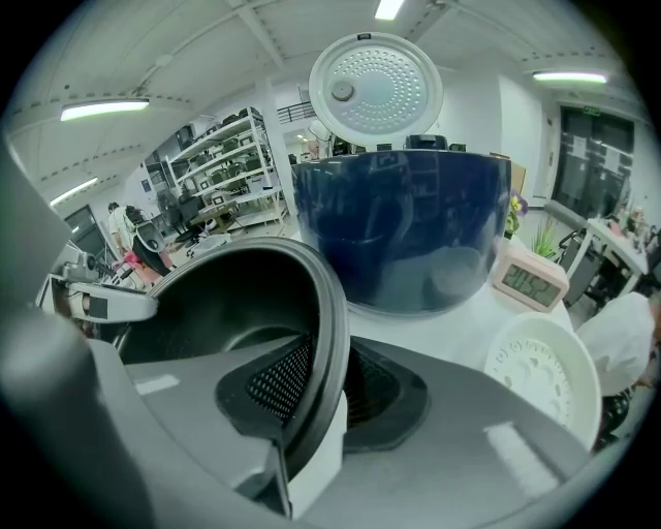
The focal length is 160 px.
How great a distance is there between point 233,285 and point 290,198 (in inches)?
120.64

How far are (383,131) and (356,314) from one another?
35.3 cm

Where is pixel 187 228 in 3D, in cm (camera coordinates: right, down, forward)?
(-267.9, -58.0, 237.4)

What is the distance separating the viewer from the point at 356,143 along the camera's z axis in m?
0.27

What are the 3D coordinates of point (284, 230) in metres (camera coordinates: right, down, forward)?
(-0.693, -0.455, 2.444)

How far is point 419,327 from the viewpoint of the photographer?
0.19m

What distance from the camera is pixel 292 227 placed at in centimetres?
249.9

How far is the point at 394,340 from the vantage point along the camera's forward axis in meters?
0.18

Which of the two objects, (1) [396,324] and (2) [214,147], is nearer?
(1) [396,324]

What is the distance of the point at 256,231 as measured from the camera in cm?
264.1

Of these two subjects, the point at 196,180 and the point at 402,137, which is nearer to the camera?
the point at 402,137

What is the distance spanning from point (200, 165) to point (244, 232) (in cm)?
157.0

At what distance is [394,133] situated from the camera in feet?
0.83

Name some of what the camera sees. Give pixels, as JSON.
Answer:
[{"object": "small digital clock", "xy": [528, 282]}, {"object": "steamer tray", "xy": [543, 377]}]

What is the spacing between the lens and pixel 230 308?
0.546 feet

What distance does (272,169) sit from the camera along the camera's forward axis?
7.909ft

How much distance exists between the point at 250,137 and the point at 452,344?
310.4cm

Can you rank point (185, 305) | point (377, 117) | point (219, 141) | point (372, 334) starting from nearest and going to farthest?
1. point (185, 305)
2. point (372, 334)
3. point (377, 117)
4. point (219, 141)
